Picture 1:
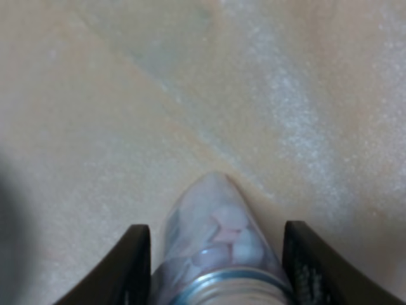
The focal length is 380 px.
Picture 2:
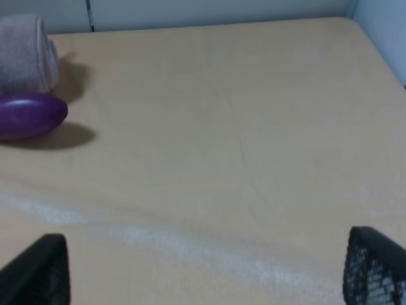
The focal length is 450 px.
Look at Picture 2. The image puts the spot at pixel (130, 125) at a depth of 54 cm.
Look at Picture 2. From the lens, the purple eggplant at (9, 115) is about 48 cm away.
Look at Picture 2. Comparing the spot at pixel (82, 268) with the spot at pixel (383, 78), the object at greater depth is the spot at pixel (383, 78).
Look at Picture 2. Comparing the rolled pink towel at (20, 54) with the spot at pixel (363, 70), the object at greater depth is the spot at pixel (363, 70).
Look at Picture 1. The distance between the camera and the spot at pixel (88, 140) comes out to 15 cm.
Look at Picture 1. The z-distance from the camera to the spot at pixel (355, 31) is 14 cm.
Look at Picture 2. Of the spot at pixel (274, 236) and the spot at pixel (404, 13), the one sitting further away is the spot at pixel (404, 13).
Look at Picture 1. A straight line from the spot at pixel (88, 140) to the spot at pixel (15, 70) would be 4 cm long.
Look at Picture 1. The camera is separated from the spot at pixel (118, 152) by 15 cm.
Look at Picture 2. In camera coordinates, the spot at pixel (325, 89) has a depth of 59 cm.
